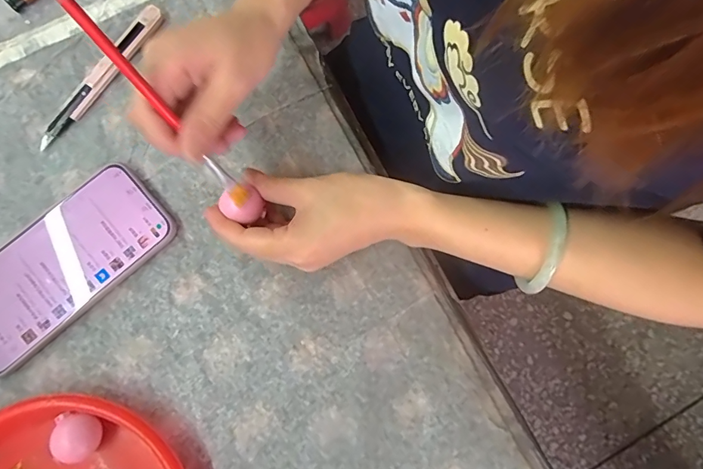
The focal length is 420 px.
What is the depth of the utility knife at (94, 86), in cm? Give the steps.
Edge pixels: (159, 8), (39, 148)
Real size across the line of sight ≈ 14.9 cm
Size in the image = sqrt((159 - 39)^2 + (148 - 8)^2) = 184 px
Distance = focal length * real size / size in the image = 420 * 14.9 / 184 = 34.0 cm
